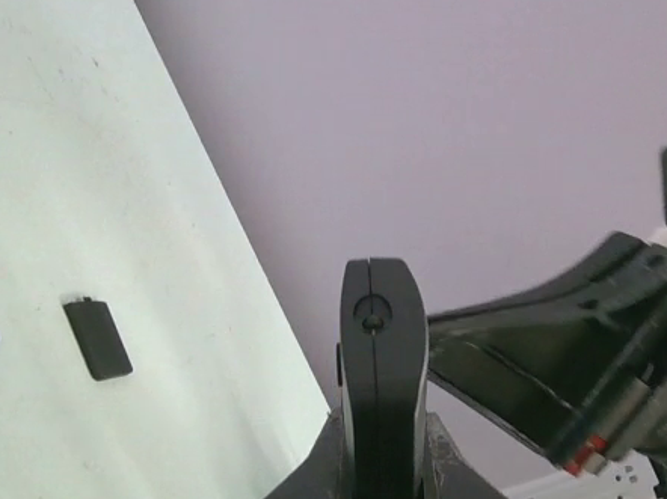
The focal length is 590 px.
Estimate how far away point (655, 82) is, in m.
0.735
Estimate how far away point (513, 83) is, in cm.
75.4
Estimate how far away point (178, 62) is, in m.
0.793
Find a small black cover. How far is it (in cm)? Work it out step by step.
Position in the image: (89, 318)
Endpoints: (82, 300), (114, 377)
Apparent size = √((114 − 82)² + (377 − 300)²) = 83 px
Actual size ≈ 5.8 cm
Depth = focal length × actual size / apparent size = 590 × 5.8 / 83 = 41.2 cm
